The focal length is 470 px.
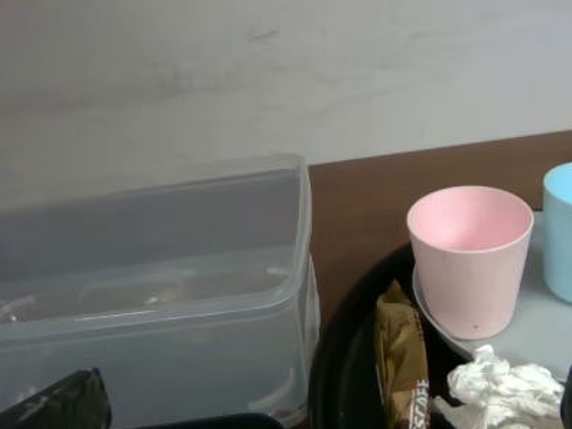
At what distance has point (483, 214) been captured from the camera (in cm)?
30.1

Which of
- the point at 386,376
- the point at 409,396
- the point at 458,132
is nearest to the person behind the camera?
the point at 409,396

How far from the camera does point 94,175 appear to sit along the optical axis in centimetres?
64.7

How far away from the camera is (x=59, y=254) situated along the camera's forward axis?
17.55 inches

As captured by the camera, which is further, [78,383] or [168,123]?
[168,123]

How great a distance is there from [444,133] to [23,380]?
0.524 metres

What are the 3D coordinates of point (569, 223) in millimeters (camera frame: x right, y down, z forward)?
(180, 5, 278)

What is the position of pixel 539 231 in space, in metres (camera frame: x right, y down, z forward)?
(0.218, 0.015, 0.380)

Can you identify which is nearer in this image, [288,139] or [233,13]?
[233,13]

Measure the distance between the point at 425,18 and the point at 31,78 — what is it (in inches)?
18.47

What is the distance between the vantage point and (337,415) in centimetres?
27.7

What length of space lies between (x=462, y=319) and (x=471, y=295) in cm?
2.5

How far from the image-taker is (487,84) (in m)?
0.571

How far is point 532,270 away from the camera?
0.350 meters

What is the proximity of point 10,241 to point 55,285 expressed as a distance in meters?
0.054

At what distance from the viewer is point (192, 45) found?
566mm

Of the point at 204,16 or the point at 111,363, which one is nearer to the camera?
the point at 111,363

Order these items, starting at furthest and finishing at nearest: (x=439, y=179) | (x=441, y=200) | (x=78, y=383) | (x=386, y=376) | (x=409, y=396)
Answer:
(x=439, y=179), (x=441, y=200), (x=386, y=376), (x=409, y=396), (x=78, y=383)

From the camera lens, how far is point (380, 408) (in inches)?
10.92

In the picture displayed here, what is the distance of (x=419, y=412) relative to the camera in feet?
0.753

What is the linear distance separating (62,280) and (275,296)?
11.91 inches

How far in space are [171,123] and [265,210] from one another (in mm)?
260

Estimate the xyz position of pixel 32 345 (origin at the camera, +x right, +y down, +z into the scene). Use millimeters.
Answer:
(-124, 65, 245)
